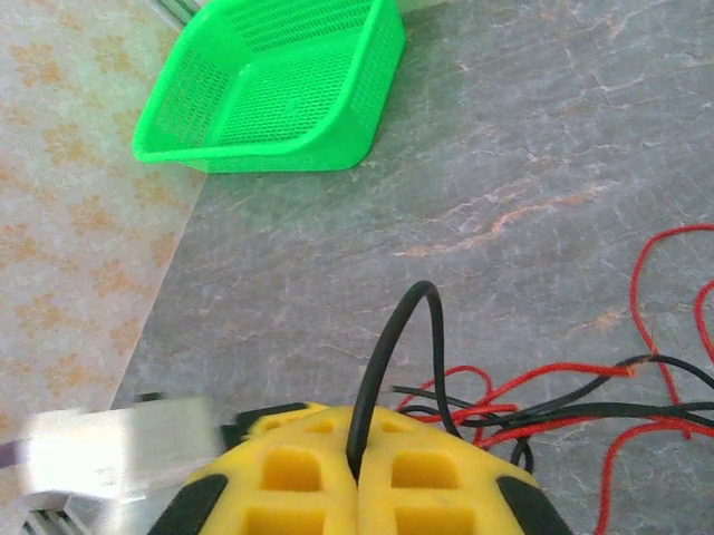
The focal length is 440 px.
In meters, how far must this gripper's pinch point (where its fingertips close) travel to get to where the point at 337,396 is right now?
0.313

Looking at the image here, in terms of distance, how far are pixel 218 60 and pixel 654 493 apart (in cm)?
71.8

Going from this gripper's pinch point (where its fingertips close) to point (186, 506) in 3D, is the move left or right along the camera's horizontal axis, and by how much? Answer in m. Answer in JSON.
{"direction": "left", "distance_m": 0.023}

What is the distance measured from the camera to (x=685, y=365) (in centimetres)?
26.9

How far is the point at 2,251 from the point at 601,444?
0.650m

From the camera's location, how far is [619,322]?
0.297 metres

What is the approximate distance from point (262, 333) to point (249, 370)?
0.133 ft

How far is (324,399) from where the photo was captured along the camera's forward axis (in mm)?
400

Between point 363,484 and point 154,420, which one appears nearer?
point 363,484

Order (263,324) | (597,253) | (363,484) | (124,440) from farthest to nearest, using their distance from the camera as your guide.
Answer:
(263,324)
(597,253)
(124,440)
(363,484)

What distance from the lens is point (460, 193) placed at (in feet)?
1.318

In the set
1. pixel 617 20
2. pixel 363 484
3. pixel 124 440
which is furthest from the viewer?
pixel 617 20

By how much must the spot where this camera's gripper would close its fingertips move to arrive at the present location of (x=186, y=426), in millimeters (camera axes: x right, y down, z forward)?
(-55, 16, 42)

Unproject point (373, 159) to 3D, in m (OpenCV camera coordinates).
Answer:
(0.013, -0.113, 0.475)

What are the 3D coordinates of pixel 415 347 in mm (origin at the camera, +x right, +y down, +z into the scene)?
(46, 71, 371)

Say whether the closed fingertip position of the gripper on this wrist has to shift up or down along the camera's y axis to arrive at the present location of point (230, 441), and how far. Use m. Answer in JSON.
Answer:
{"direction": "down", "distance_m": 0.048}

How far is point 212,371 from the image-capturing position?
48.9cm

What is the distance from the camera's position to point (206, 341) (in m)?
0.514

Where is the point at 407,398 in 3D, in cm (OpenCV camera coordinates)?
(3.8, 11.0, 35.7)

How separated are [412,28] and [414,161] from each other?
0.632 feet

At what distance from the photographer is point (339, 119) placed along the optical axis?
397 millimetres

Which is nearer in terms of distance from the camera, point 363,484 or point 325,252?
point 363,484

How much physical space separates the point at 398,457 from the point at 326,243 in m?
0.403

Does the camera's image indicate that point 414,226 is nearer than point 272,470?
No

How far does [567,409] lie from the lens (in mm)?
293

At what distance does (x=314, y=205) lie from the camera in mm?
498

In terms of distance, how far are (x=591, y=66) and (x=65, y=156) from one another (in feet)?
2.022
